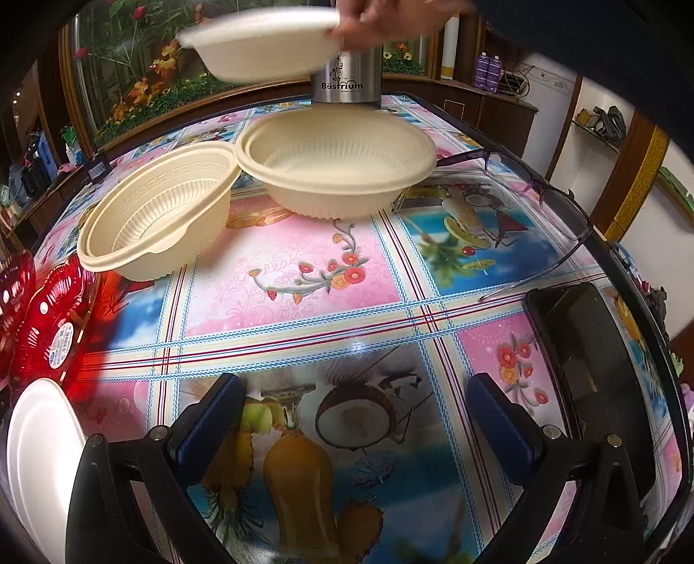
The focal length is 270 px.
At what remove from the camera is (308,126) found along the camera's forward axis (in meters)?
0.206

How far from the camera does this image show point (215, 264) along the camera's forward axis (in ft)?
0.519

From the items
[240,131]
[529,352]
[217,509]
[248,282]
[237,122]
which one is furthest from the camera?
[237,122]

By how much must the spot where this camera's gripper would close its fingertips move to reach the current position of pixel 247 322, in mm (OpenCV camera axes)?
(-58, -24, 4)

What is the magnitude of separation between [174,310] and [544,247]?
10.61 inches

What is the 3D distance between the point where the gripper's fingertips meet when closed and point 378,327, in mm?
25

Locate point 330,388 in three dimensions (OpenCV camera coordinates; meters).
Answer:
(-0.011, 0.040, 0.113)

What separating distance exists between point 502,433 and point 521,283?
11.1 cm

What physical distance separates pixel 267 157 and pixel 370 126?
9.9 centimetres

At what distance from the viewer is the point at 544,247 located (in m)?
0.172

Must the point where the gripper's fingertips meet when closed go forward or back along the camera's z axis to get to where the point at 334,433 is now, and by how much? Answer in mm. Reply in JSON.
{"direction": "back", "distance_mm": 28}

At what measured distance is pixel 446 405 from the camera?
0.108 meters

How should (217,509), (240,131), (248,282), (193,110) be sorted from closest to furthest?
(217,509) < (248,282) < (240,131) < (193,110)

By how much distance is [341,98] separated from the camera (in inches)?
13.64

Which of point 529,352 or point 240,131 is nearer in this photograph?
point 529,352

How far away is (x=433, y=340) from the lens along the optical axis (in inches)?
5.02

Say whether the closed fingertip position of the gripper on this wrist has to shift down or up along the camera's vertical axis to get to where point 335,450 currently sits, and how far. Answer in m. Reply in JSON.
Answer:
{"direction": "down", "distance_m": 0.026}

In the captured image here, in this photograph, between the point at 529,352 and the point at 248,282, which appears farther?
the point at 248,282

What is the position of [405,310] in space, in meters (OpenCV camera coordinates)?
(0.027, 0.006, 0.138)

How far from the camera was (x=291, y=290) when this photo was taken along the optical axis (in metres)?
0.146

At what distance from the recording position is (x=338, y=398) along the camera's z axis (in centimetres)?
11.1

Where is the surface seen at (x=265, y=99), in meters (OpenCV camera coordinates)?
(-0.388, -0.867, 0.873)

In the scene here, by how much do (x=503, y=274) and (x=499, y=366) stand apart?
6.6 centimetres

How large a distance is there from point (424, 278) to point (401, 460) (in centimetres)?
9.9

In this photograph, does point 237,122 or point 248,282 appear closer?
point 248,282

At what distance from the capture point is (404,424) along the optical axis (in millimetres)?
103

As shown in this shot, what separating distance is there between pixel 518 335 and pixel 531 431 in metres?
0.078
